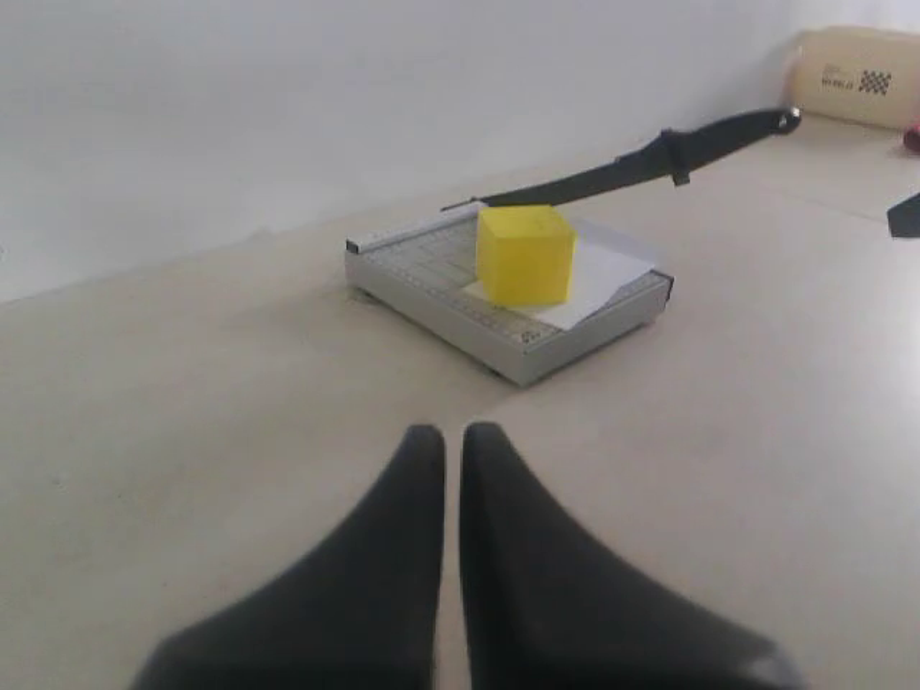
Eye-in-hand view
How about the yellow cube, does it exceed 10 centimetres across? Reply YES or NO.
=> NO
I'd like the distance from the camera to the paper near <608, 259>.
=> roughly 61.1 centimetres
